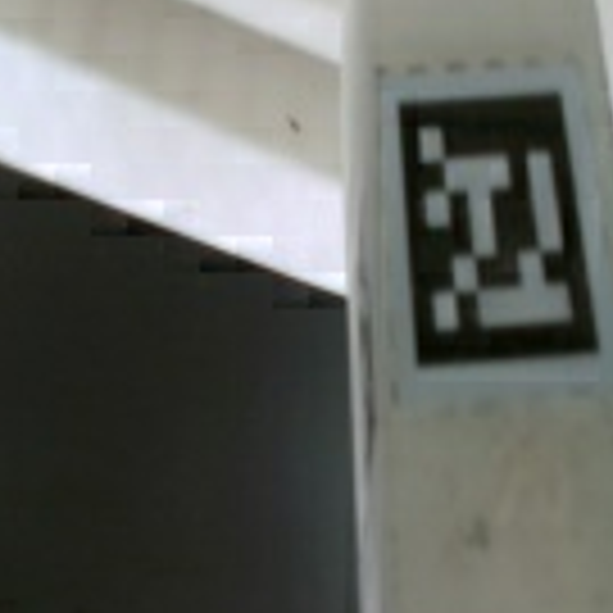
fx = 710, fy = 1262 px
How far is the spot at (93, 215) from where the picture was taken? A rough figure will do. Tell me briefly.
Close to 20 centimetres.

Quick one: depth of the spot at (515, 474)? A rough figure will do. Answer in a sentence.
Its depth is about 8 centimetres.

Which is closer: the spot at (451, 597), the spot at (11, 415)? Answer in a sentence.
The spot at (451, 597) is closer.

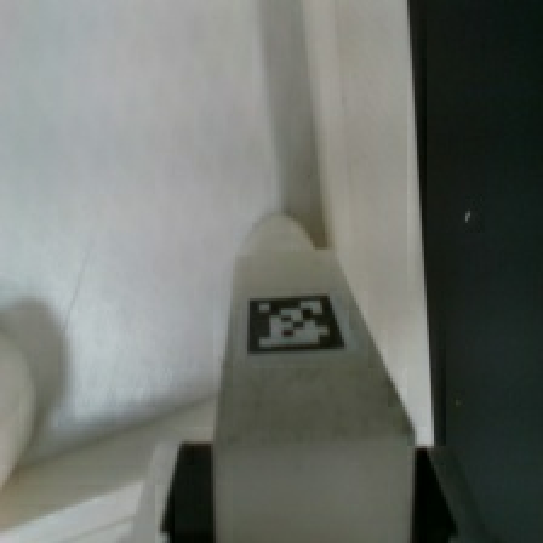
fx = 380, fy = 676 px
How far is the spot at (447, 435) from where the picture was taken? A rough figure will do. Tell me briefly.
Close to 16 centimetres.

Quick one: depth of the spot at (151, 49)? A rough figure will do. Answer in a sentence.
Its depth is about 13 centimetres.

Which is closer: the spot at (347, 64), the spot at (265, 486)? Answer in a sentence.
The spot at (265, 486) is closer.

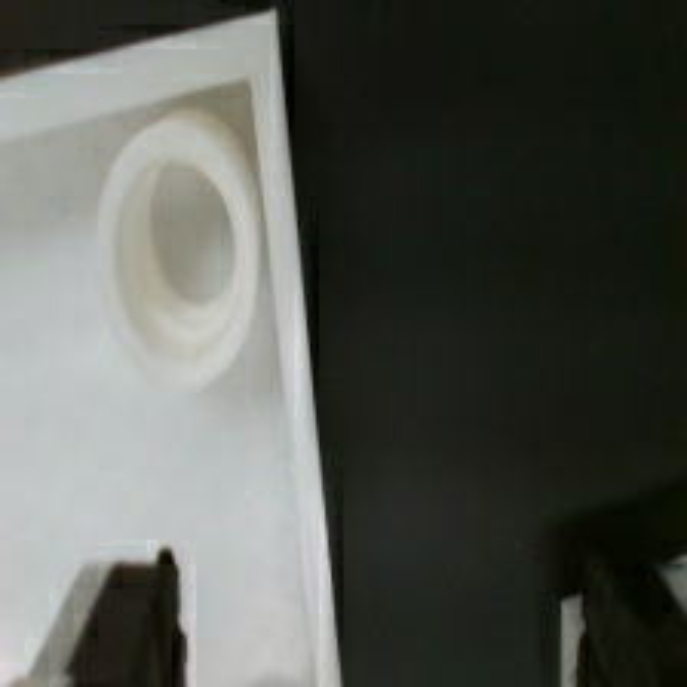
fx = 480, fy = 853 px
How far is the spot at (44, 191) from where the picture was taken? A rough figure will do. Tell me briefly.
Close to 12 centimetres.

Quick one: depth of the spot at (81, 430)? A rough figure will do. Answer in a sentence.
Its depth is about 13 centimetres.

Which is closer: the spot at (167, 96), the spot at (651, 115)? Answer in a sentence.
The spot at (167, 96) is closer.

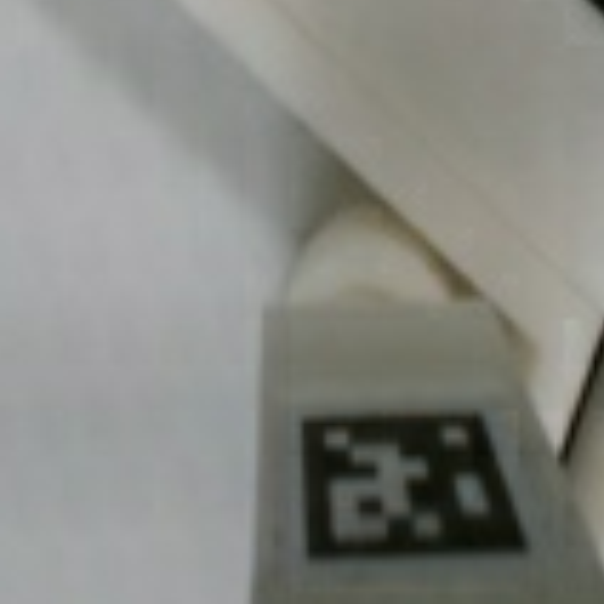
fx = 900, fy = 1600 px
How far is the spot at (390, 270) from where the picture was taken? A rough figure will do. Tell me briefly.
Close to 13 centimetres.

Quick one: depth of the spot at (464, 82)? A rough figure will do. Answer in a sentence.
Its depth is about 13 centimetres.

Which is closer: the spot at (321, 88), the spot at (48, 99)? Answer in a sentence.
The spot at (321, 88) is closer.

